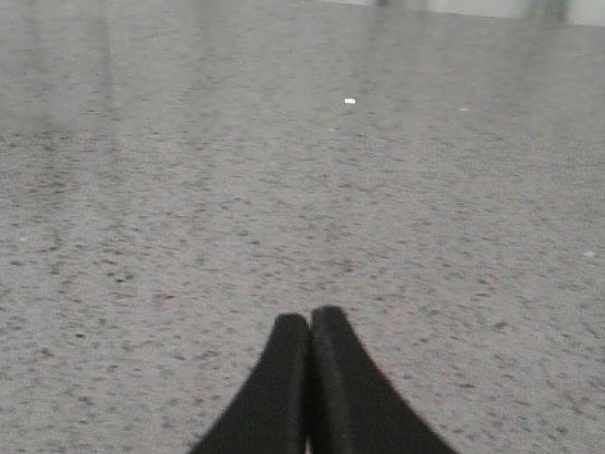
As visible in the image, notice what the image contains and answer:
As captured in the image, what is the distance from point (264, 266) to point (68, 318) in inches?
3.05

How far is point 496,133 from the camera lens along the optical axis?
373 millimetres

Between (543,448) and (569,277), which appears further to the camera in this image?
(569,277)

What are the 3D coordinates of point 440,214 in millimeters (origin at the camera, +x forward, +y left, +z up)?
(303, -67, 6)

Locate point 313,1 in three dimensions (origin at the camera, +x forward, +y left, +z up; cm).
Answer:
(56.4, -1.0, 20.5)

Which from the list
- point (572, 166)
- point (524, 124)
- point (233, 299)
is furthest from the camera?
point (524, 124)

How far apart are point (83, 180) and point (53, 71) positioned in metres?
0.142

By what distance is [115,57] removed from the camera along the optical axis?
0.440 metres

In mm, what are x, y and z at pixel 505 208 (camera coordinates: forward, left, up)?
(309, -100, 9)

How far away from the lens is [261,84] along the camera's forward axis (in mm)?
415

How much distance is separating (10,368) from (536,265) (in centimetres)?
21.0

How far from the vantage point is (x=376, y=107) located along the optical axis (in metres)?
0.394

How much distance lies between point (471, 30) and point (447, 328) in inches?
14.05

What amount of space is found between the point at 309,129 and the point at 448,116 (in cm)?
9.1

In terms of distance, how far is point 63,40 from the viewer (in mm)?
460

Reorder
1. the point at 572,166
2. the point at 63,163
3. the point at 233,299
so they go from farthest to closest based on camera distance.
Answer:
1. the point at 572,166
2. the point at 63,163
3. the point at 233,299

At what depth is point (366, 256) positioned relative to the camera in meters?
0.274

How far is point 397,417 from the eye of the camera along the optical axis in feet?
0.260

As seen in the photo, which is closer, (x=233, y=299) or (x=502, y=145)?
(x=233, y=299)

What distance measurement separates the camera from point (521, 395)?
219 mm

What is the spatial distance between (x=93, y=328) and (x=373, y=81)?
0.266m

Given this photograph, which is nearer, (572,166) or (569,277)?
(569,277)

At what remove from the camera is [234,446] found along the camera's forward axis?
0.074 m
